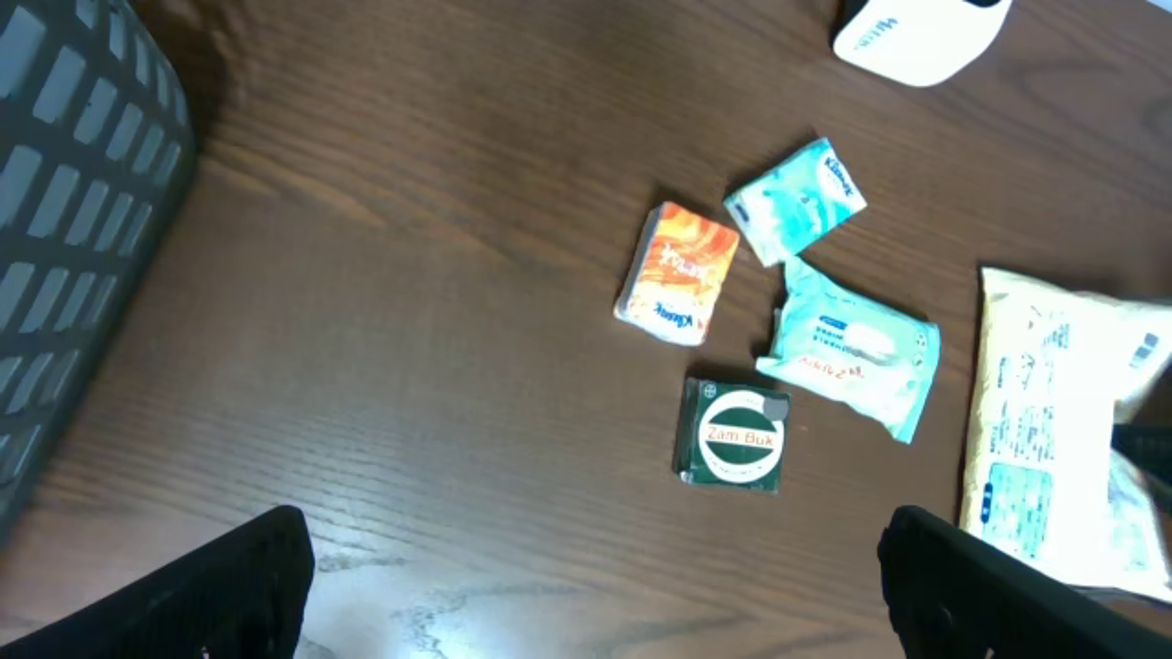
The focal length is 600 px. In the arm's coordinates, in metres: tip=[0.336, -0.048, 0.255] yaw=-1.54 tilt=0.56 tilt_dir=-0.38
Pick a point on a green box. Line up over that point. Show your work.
Green box: pixel (729, 440)
Spot straight below the gripper: (479, 410)
Error right in the picture ≈ 0.147 m
Error up in the picture ≈ -0.018 m
Picture right, in the arm's axes = (cos(yaw), sin(yaw)) = (cos(-1.54), sin(-1.54)) = (0.031, -1.000)
Picture up, in the arm's axes = (-sin(yaw), cos(yaw)) = (1.000, 0.031)
Move = error right × picture right + error up × picture up = 0.147 × (0.031, -1.000) + (-0.018) × (1.000, 0.031) = (-0.013, -0.148) m
New position = tip + move = (0.336, -0.048) + (-0.013, -0.148) = (0.323, -0.196) m
Length of the move = √((-0.013)² + (-0.148)²) = 0.149 m
Lined up before moving (within 0.02 m)? 0.149 ≥ 0.02, so no
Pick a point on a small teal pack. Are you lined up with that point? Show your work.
Small teal pack: pixel (792, 207)
Spot straight below the gripper: (479, 410)
Error right in the picture ≈ 0.185 m
Error up in the picture ≈ 0.125 m
Picture right, in the arm's axes = (cos(yaw), sin(yaw)) = (cos(-1.54), sin(-1.54)) = (0.031, -1.000)
Picture up, in the arm's axes = (-sin(yaw), cos(yaw)) = (1.000, 0.031)
Move = error right × picture right + error up × picture up = 0.185 × (0.031, -1.000) + 0.125 × (1.000, 0.031) = (0.131, -0.181) m
New position = tip + move = (0.336, -0.048) + (0.131, -0.181) = (0.467, -0.229) m
Length of the move = √(0.131² + (-0.181)²) = 0.223 m
Lined up (within 0.02 m)? 0.223 ≥ 0.02, so no
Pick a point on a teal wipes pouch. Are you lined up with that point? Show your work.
Teal wipes pouch: pixel (856, 350)
Spot straight below the gripper: (479, 410)
Error right in the picture ≈ 0.227 m
Error up in the picture ≈ 0.038 m
Picture right, in the arm's axes = (cos(yaw), sin(yaw)) = (cos(-1.54), sin(-1.54)) = (0.031, -1.000)
Picture up, in the arm's axes = (-sin(yaw), cos(yaw)) = (1.000, 0.031)
Move = error right × picture right + error up × picture up = 0.227 × (0.031, -1.000) + 0.038 × (1.000, 0.031) = (0.045, -0.226) m
New position = tip + move = (0.336, -0.048) + (0.045, -0.226) = (0.381, -0.274) m
Length of the move = √(0.045² + (-0.226)²) = 0.230 m
Lined up (within 0.02 m)? 0.230 ≥ 0.02, so no
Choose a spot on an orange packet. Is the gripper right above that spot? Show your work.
Orange packet: pixel (685, 249)
Spot straight below the gripper: (479, 410)
Error right in the picture ≈ 0.116 m
Error up in the picture ≈ 0.095 m
Picture right, in the arm's axes = (cos(yaw), sin(yaw)) = (cos(-1.54), sin(-1.54)) = (0.031, -1.000)
Picture up, in the arm's axes = (-sin(yaw), cos(yaw)) = (1.000, 0.031)
Move = error right × picture right + error up × picture up = 0.116 × (0.031, -1.000) + 0.095 × (1.000, 0.031) = (0.099, -0.113) m
New position = tip + move = (0.336, -0.048) + (0.099, -0.113) = (0.435, -0.161) m
Length of the move = √(0.099² + (-0.113)²) = 0.150 m
Lined up (within 0.02 m)? 0.150 ≥ 0.02, so no
